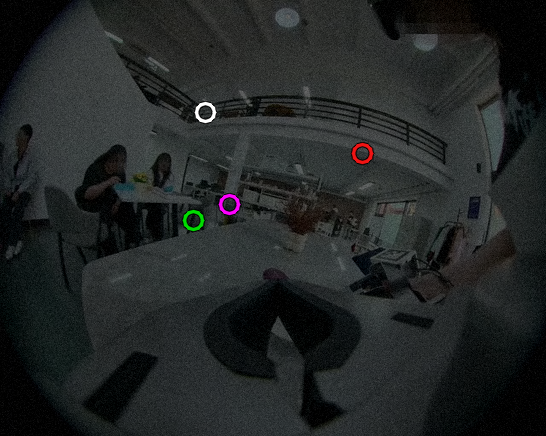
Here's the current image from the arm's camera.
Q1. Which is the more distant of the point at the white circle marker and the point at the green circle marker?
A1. The point at the white circle marker is more distant.

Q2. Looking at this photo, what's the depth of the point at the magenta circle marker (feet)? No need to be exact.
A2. The depth is 10ft.

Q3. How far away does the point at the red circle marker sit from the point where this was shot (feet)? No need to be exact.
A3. I'd say 8ft.

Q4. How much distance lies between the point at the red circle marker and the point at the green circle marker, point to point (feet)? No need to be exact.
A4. Just about 11ft.

